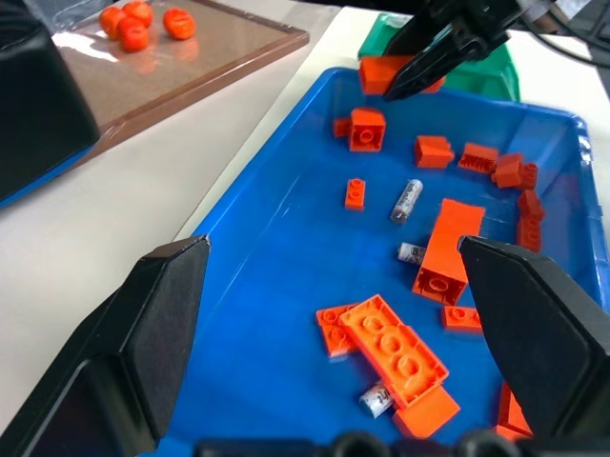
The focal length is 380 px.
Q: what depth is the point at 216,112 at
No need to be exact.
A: Approximately 404 millimeters.
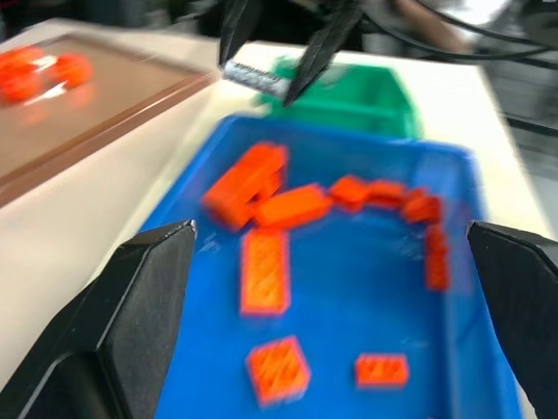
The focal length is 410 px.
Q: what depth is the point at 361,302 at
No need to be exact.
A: Approximately 290 millimeters.
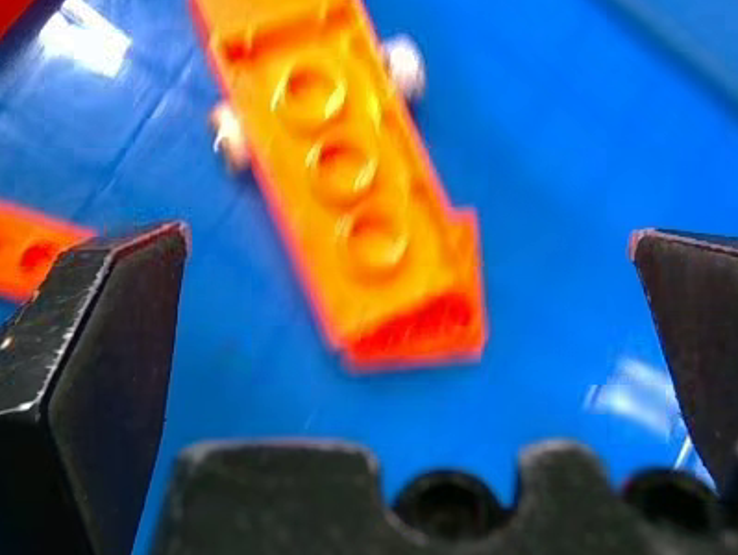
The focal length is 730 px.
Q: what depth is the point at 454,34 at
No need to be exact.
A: Approximately 167 millimeters.
